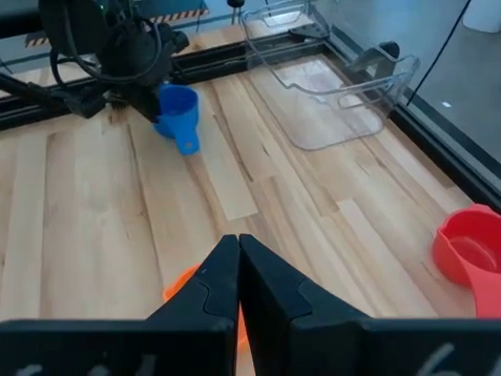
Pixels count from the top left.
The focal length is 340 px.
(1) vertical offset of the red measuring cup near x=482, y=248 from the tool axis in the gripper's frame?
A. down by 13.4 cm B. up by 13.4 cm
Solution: A
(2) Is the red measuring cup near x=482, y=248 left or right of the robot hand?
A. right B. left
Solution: A
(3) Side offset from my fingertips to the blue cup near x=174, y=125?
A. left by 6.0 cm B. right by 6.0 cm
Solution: A
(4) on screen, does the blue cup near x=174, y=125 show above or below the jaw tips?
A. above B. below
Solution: A
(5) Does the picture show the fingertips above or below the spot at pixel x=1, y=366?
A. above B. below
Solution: A
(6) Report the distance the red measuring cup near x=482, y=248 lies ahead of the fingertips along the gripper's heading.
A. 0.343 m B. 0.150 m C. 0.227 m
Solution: C
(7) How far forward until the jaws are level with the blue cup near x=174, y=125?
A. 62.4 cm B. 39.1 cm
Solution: B
